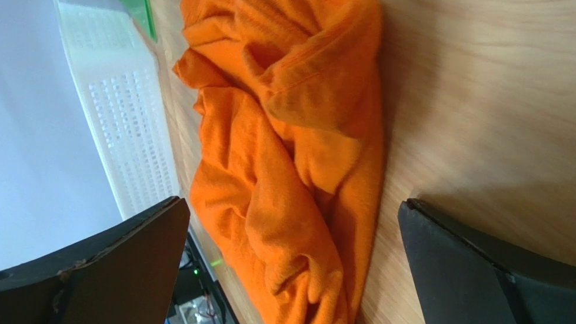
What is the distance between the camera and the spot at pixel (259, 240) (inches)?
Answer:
around 7.2 in
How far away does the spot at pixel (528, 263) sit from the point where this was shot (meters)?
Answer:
around 0.078 m
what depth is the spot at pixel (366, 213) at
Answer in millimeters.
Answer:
around 167 mm
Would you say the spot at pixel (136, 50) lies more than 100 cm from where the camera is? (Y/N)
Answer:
N
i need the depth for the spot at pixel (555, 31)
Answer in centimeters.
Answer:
around 8.7 cm
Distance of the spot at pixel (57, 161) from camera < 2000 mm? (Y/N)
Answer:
Y
